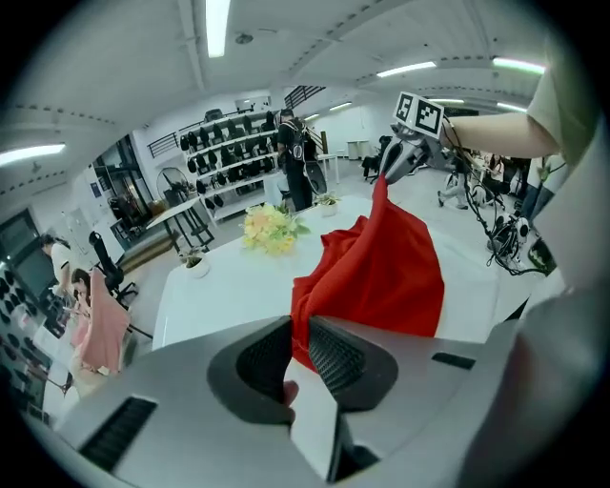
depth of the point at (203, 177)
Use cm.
about 217.3 cm

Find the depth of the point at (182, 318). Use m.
about 0.244 m

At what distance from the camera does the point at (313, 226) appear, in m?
about 0.453 m

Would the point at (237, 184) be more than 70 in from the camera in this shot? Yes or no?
yes

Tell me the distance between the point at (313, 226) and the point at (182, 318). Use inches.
about 16.9 in

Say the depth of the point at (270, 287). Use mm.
about 291 mm

